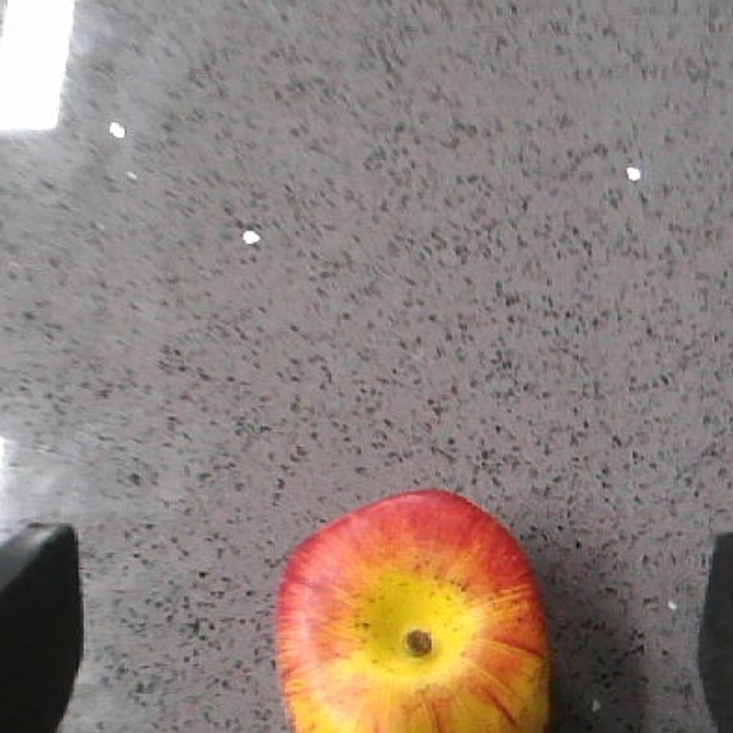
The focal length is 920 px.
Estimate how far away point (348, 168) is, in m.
0.33
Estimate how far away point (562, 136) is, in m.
0.33
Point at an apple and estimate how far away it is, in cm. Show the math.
Position in the image: (412, 627)
Edges: (282, 688), (540, 602)
Size in pixels = √((540 − 282)² + (688 − 602)²) = 272 px
True size ≈ 6.1 cm
Depth = focal length × true size / size in pixels = 920 × 6.1 / 272 = 20.6 cm
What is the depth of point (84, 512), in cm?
28.5
